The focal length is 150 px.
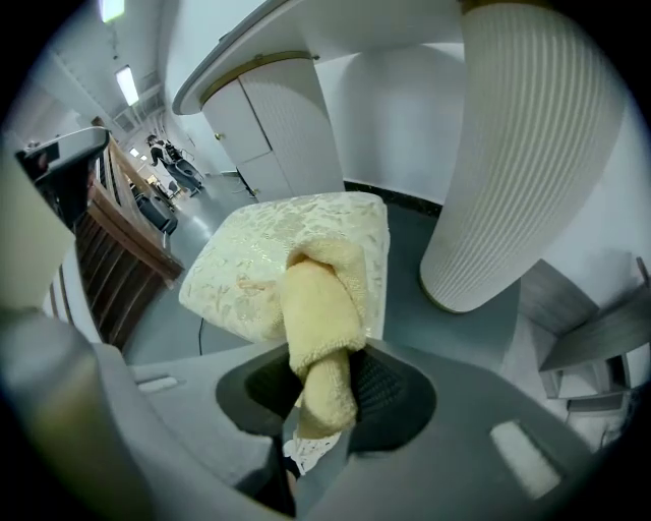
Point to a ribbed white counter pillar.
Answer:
(529,154)

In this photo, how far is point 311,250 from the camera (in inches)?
4.03

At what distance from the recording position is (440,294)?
0.415m

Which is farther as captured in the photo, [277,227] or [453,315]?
[453,315]

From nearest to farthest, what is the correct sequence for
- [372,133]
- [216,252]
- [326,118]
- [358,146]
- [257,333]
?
1. [257,333]
2. [216,252]
3. [326,118]
4. [372,133]
5. [358,146]

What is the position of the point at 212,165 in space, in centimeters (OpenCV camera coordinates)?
(-232.7, -193.4, 245.1)

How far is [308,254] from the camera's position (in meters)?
0.103

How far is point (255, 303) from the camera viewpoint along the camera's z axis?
154 mm

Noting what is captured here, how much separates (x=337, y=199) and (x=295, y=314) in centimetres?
19.3

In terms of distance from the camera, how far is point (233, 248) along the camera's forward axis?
0.226 meters

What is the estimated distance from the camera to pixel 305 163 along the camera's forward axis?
1.465 ft

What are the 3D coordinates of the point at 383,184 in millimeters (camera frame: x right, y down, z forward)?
(326, -408, 765)

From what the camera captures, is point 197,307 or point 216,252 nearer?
point 197,307

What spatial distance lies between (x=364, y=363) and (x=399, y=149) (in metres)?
0.799

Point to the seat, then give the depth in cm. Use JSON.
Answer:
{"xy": [249, 266], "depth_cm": 19.1}

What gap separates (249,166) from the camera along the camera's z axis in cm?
42.4

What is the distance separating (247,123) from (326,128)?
0.263m

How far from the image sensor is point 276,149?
1.245 feet

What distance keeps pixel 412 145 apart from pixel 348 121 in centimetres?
32.7

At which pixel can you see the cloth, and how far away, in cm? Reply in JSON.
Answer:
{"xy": [320, 316], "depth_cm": 8.1}
